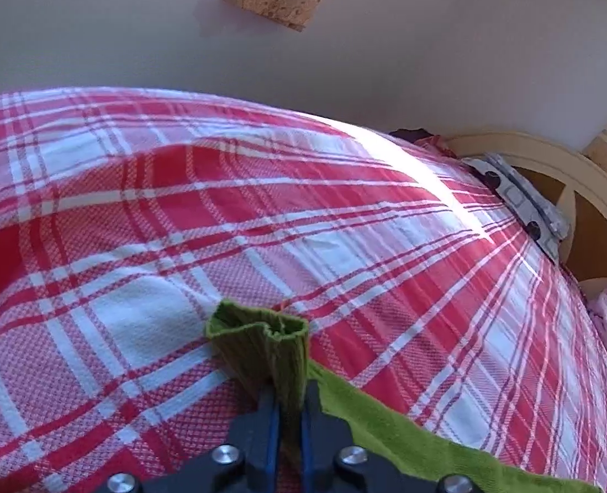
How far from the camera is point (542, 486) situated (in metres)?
0.17

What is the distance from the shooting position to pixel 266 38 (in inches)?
43.18

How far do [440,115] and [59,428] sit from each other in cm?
196.9

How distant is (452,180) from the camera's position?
800 millimetres

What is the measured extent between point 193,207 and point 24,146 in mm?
138

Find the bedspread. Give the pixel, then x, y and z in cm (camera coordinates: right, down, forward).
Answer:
(79, 269), at (-10.7, 0.7, 13.6)

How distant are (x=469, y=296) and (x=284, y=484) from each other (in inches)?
12.28

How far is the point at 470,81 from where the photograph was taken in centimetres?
153.2

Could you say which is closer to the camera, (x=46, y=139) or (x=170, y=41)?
(x=46, y=139)

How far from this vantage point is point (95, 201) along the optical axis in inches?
6.33

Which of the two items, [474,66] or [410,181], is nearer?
[410,181]

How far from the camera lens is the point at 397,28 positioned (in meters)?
1.40

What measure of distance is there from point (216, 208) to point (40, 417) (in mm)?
164

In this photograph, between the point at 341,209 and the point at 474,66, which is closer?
the point at 341,209

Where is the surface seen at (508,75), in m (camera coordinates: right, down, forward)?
(1.086, -0.964, 1.396)

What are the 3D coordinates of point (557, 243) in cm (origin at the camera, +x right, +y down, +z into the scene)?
(109.4, -6.4, 115.8)

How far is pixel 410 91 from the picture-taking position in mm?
1753

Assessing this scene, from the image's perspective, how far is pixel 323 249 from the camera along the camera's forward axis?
250 mm
